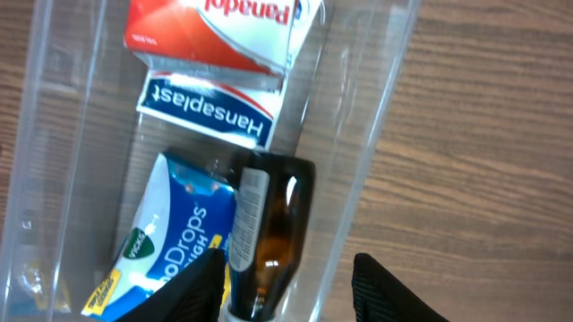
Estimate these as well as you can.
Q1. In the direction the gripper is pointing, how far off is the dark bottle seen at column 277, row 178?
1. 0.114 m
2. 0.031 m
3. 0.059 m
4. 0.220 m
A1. 3

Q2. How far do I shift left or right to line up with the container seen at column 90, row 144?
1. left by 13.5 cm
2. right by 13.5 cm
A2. 1

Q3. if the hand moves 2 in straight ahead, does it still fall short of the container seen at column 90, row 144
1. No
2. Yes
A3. 2

